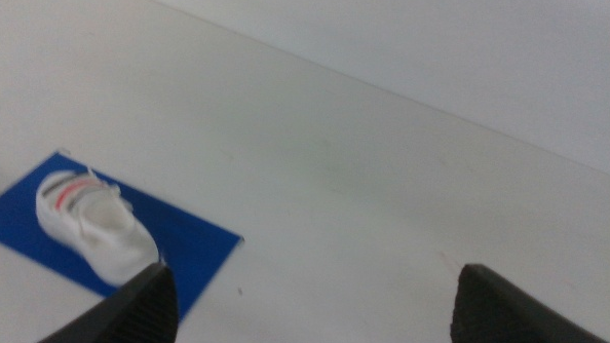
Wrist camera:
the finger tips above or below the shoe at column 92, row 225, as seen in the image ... Below.
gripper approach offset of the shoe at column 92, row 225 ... 0.204 m.
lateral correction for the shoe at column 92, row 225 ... Left.
